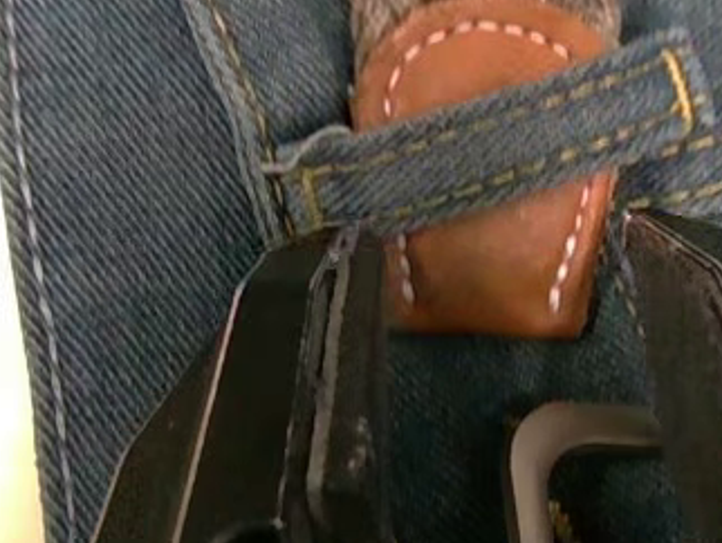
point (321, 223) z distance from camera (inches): 4.1
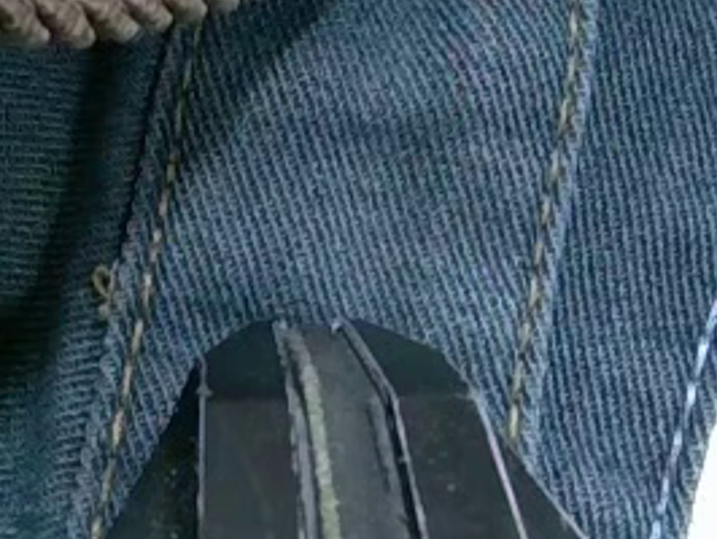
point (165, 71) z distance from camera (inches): 3.9
